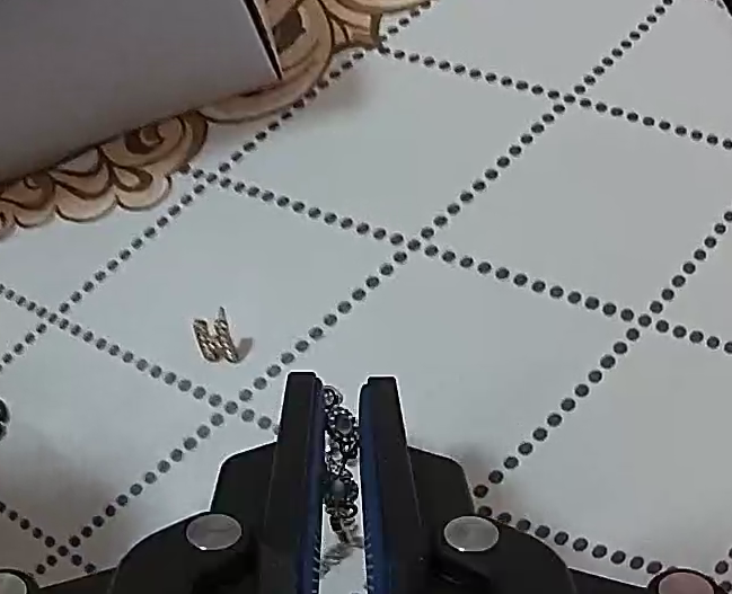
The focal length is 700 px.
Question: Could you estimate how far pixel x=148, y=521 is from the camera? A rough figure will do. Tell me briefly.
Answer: From the lens, pixel x=148, y=521 is about 17 centimetres away.

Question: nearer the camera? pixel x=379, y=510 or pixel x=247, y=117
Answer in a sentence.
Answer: Measured from the camera, the closer of pixel x=379, y=510 and pixel x=247, y=117 is pixel x=379, y=510.

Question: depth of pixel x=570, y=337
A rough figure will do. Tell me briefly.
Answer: Looking through the camera, pixel x=570, y=337 is about 17 centimetres away.

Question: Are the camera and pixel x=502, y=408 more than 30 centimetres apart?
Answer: No.

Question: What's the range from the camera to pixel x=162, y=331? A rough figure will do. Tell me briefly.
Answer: The distance from the camera to pixel x=162, y=331 is 18 centimetres.

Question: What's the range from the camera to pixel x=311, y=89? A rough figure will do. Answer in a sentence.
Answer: The distance between the camera and pixel x=311, y=89 comes out to 20 centimetres.

